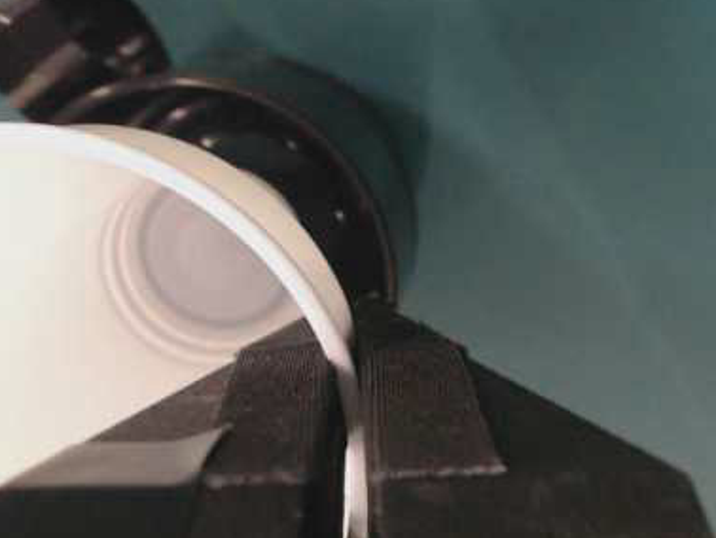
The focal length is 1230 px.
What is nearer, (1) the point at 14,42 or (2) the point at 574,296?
(1) the point at 14,42

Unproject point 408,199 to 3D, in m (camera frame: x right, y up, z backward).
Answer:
(0.011, 0.015, -0.265)

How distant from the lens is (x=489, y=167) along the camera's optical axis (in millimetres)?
271

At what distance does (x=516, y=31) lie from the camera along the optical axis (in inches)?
10.36

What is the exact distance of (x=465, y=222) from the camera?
0.28 metres

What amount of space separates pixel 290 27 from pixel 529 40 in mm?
51

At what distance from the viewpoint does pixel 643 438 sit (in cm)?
28.3

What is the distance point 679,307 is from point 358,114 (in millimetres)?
84

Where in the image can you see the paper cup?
(12, 347)

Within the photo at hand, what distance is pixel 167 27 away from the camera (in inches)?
10.72

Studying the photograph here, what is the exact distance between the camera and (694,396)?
0.28 metres

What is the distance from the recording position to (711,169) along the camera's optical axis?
0.870 feet

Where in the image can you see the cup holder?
(334, 158)

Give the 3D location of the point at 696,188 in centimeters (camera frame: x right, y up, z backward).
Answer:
(7.3, 1.7, -26.6)

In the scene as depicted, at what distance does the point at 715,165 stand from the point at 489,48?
0.180 ft

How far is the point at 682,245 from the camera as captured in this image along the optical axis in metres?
0.27

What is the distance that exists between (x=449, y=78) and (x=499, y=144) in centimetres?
1.8

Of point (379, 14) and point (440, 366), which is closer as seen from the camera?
point (440, 366)
